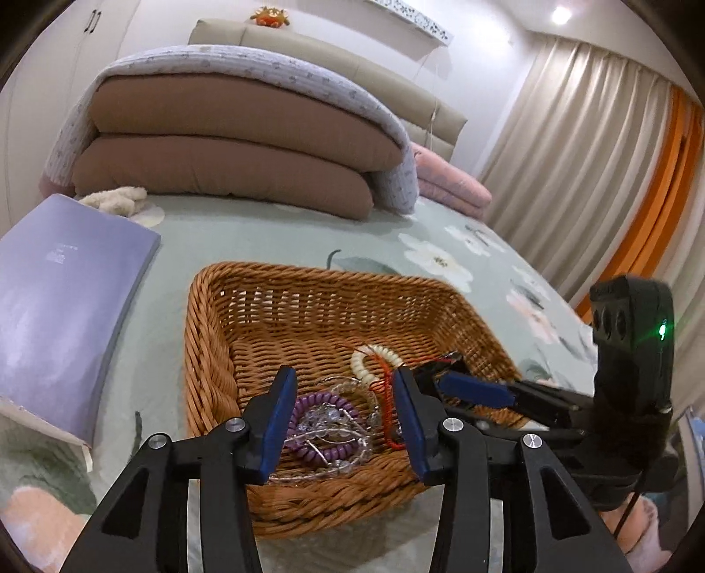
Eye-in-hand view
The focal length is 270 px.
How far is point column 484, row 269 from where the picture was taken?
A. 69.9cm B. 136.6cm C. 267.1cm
A
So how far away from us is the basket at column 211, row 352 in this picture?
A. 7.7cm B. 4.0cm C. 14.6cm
C
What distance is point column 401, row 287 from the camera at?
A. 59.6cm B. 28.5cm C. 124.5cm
B
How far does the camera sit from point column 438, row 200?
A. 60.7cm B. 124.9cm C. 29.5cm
B
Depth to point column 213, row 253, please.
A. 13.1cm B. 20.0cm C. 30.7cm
C
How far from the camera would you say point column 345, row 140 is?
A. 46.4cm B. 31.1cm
A
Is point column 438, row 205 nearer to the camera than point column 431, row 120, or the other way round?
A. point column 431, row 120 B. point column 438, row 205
B
